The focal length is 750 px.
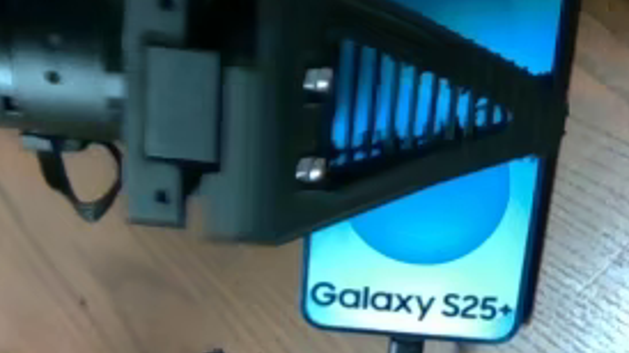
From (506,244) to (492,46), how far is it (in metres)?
0.060

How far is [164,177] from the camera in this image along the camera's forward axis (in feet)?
0.562

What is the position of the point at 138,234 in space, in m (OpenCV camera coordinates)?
(-0.093, 0.031, 0.434)

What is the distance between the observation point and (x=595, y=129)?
223 millimetres

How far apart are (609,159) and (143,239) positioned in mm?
281

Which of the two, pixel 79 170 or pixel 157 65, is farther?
pixel 79 170

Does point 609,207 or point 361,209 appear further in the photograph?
point 609,207

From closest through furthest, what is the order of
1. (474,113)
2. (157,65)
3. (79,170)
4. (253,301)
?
(157,65), (474,113), (253,301), (79,170)

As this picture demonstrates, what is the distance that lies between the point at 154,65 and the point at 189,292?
260mm

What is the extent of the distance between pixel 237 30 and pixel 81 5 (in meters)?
0.041

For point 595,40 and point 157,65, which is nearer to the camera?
point 157,65

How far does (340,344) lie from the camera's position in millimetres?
327

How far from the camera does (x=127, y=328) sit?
46.0cm

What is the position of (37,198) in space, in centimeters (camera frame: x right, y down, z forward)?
(-17.4, 1.3, 52.0)

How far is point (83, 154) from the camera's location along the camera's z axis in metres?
0.467

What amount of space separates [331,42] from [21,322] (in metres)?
0.469

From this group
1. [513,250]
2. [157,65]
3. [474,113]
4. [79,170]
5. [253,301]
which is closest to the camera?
[157,65]

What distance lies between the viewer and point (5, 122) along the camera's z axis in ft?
0.659

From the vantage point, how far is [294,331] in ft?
1.140

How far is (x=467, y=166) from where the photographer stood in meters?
0.181

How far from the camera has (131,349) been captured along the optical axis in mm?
459

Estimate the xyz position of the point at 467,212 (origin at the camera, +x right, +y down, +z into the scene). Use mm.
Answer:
(45, 10, 215)

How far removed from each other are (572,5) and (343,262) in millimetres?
101
